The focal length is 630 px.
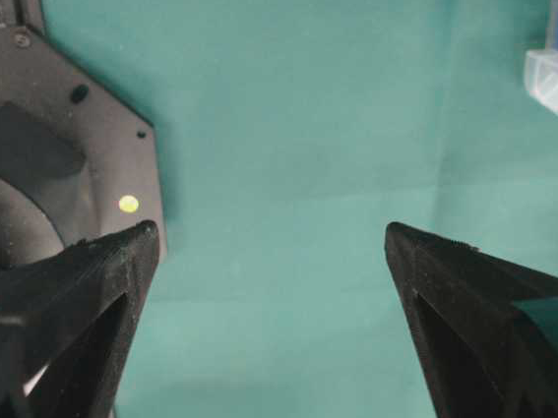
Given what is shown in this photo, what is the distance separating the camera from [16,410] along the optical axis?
9.2 cm

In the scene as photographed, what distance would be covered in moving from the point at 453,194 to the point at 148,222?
1.001 ft

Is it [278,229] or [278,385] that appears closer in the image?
[278,229]

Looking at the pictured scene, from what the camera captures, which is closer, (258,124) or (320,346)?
(258,124)

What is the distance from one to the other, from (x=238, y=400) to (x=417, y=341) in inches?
14.67

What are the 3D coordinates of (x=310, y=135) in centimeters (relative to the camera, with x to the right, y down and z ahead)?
(2.0, -4.6, 39.5)

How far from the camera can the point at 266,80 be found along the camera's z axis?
37.6 centimetres

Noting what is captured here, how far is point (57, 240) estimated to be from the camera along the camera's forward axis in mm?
337

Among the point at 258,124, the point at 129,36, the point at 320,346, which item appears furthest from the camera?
the point at 320,346

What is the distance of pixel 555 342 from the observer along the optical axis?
0.297 feet

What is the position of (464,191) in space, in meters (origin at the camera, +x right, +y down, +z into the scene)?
(0.125, -0.012, 0.426)

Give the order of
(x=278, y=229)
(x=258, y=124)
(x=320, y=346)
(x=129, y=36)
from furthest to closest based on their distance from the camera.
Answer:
(x=320, y=346), (x=278, y=229), (x=258, y=124), (x=129, y=36)

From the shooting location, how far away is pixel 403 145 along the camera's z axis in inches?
15.95

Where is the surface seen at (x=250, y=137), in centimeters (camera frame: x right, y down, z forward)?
(-1.8, -4.5, 39.1)

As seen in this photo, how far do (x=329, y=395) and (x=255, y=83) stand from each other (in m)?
0.261

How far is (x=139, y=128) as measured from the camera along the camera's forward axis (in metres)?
0.358

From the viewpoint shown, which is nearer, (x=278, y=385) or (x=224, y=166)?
(x=224, y=166)

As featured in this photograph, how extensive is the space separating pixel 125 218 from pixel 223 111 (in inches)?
3.58

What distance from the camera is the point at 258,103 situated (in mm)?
381

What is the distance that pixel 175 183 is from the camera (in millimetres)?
399

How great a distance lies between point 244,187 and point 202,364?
150mm

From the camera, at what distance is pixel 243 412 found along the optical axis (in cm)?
49.6

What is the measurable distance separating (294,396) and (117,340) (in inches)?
14.97
